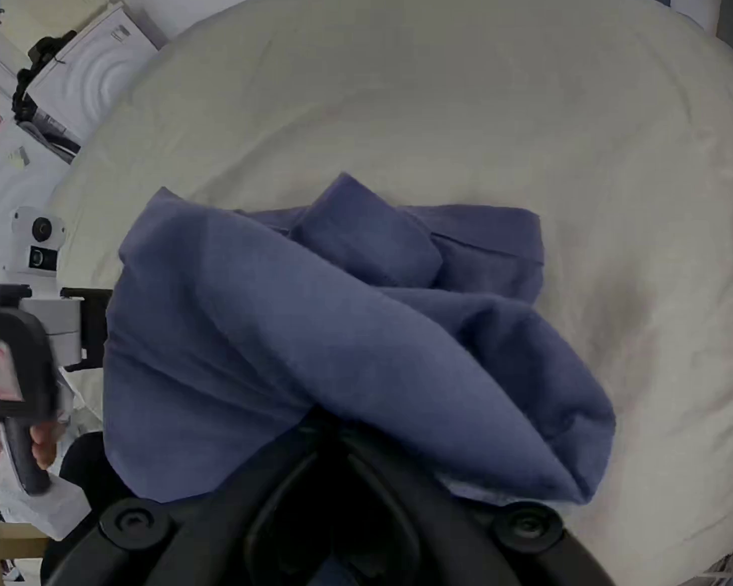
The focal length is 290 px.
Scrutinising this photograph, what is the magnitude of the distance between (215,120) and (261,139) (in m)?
0.092

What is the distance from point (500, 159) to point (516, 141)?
0.061 feet

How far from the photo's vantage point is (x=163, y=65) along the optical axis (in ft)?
1.489

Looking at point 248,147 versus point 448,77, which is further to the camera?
point 248,147

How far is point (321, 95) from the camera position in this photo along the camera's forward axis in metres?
0.181

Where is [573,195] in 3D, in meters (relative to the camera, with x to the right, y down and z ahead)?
(0.106, -0.048, 0.116)

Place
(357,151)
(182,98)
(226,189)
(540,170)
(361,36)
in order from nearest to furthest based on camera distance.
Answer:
(540,170), (357,151), (226,189), (361,36), (182,98)

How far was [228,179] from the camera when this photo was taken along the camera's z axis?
0.177m

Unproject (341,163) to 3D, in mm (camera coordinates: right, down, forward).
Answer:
(-13, -75, 153)

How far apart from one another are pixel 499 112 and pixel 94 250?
15.79 inches

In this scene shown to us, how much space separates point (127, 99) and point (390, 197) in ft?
2.868

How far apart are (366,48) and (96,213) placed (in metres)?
0.382

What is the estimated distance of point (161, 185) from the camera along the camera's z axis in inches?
8.10

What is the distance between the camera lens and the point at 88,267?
21.4 cm

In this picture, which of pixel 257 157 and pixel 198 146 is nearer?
pixel 257 157

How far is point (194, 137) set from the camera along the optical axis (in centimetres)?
21.6

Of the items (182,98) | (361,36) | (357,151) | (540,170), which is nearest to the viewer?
(540,170)

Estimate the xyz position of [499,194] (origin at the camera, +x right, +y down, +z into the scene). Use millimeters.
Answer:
(66, -47, 126)

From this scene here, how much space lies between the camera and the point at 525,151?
0.128 m

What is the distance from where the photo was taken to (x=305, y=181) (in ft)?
0.512

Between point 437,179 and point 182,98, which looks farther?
point 182,98

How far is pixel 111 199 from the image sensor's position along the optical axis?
24.3cm

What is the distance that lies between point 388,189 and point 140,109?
557 millimetres
